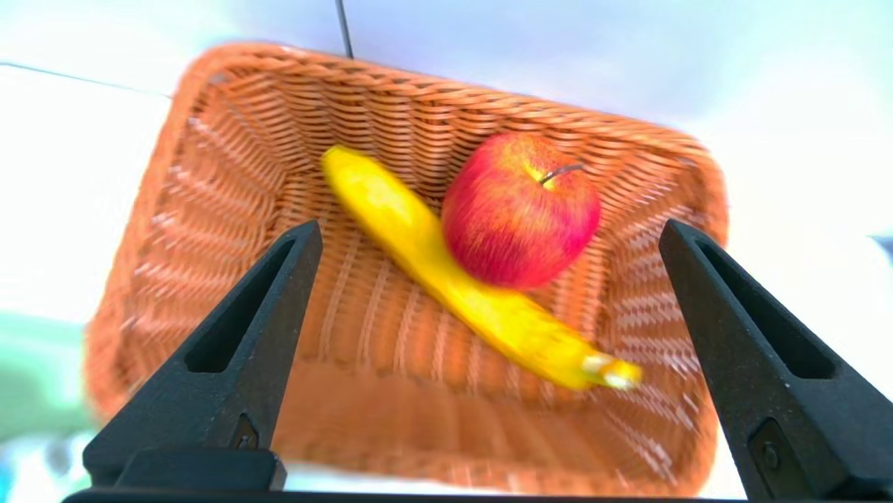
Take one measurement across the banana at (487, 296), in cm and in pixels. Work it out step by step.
Physical size: about 19.6 cm
Opposite edges: (322, 166), (601, 385)
Size in pixels = sqrt((601 - 322)^2 + (385 - 166)^2) = 355 px
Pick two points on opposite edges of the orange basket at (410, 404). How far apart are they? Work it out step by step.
Physical size: about 19.6 cm
Opposite edges: (383, 473), (465, 84)
Size in pixels = sqrt((465 - 383)^2 + (473 - 84)^2) = 398 px
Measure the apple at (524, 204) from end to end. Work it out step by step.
Physical size: about 8.4 cm
Opposite edges: (473, 275), (563, 153)
Size in pixels = sqrt((563 - 473)^2 + (275 - 153)^2) = 152 px
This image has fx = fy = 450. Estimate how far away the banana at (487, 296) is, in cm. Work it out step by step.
Depth = focal length * physical size / size in pixels = 450 * 19.6 / 355 = 24.8 cm
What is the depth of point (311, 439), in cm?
20.6
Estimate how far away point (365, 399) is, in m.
0.25
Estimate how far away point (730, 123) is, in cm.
24.6
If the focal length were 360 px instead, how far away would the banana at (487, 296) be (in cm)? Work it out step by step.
Depth = focal length * physical size / size in pixels = 360 * 19.6 / 355 = 19.9 cm
